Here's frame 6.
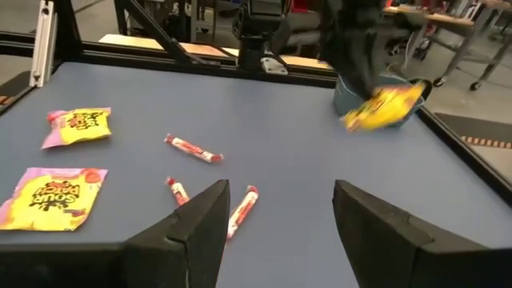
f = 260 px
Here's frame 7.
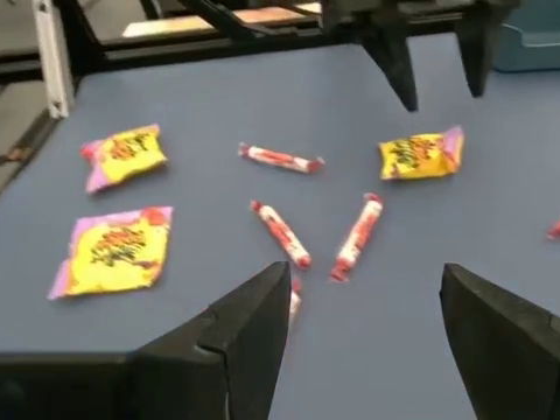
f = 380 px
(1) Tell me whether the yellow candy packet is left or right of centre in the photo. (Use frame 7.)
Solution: right
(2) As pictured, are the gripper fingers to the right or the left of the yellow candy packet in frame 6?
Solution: right
